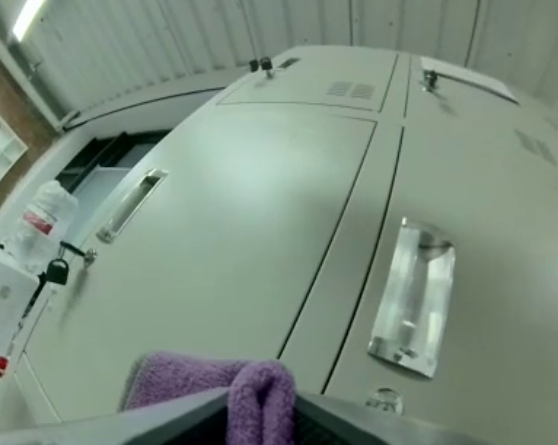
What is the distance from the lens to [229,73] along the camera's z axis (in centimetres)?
190.1

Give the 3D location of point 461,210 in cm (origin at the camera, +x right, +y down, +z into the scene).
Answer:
(15.5, -1.8, 16.6)

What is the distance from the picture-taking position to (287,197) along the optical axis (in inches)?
7.70

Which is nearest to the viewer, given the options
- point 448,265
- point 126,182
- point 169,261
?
point 448,265

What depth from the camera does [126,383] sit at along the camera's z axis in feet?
0.345

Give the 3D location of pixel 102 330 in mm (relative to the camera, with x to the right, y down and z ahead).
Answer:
(-148, 83, 137)

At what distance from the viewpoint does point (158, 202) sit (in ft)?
0.735

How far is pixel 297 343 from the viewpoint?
4.61 inches

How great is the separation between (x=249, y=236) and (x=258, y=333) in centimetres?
7.7

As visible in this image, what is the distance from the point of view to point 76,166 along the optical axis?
2.742 m

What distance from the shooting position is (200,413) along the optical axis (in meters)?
0.055

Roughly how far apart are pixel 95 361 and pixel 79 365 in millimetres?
22

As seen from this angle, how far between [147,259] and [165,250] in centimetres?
1.9

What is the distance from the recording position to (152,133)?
247.7cm

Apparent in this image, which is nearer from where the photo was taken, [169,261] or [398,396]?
[398,396]

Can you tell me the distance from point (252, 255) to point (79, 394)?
188 millimetres

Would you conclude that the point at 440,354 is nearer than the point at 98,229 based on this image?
Yes

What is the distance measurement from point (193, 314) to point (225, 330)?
0.092 feet

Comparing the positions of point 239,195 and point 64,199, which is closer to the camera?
point 239,195

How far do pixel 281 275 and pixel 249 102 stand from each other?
31.4cm

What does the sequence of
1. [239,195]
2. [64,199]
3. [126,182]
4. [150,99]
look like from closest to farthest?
[239,195], [126,182], [64,199], [150,99]

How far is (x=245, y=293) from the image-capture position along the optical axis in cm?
14.3

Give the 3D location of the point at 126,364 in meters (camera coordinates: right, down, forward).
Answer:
(-0.113, 0.099, 0.118)
